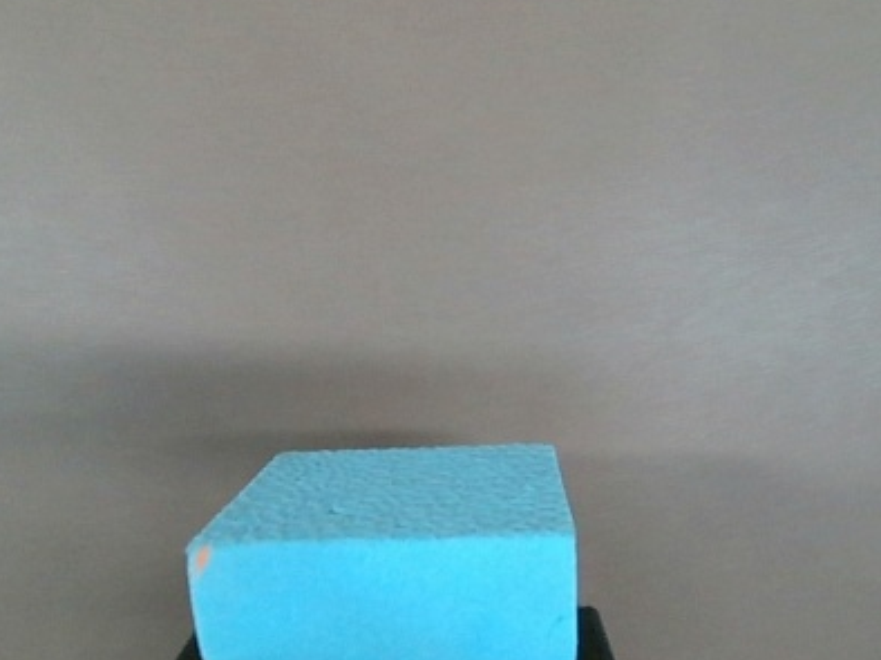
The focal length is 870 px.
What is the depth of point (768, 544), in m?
0.25
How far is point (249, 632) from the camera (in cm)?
12.8
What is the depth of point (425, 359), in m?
0.26
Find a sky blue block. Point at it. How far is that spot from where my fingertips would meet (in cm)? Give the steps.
Where the fingertips would meet: at (402, 643), depth ≈ 16.4 cm
Sky blue block: at (387, 594), depth ≈ 12.6 cm
Forward = object depth − fingertip depth = 12.6 − 16.4 = -3.8 cm
Right of the fingertips ≈ 0.0 cm
Down from the fingertips ≈ -2.1 cm
Total distance = √(forward² + right² + down²) = √((-3.8)² + 0.0² + (-2.1)²) = 4.3 cm
